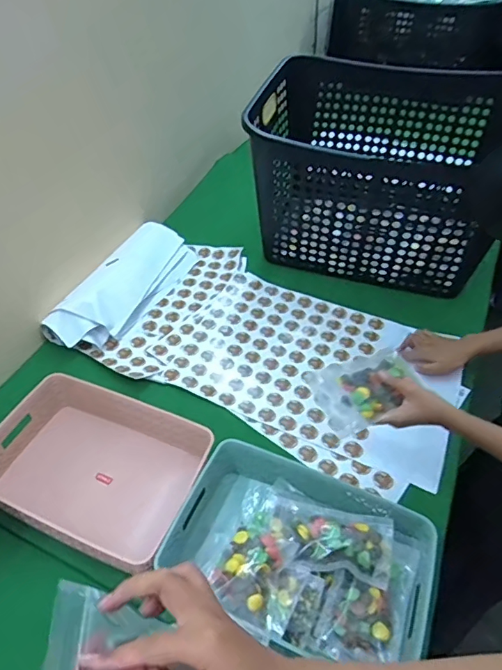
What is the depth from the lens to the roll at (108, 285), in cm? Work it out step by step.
Edge pixels: (62, 346), (179, 236)
Actual span parallel to the image plane ~ 34.9 cm
Span in the image = sqrt((179 - 62)**2 + (346 - 236)**2) = 161 px
Focal length ~ 500 px
Depth = focal length * actual span / span in the image = 500 * 34.9 / 161 = 108.4 cm
